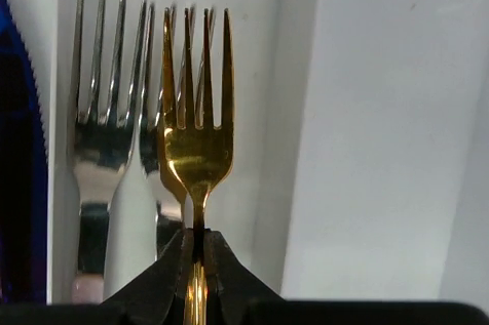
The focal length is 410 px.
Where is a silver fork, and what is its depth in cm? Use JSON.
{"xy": [102, 143], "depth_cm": 14.7}
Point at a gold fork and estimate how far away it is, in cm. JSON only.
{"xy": [197, 148], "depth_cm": 14.4}
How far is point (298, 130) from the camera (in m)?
0.165
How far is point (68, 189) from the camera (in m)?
0.147
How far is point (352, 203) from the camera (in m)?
0.177
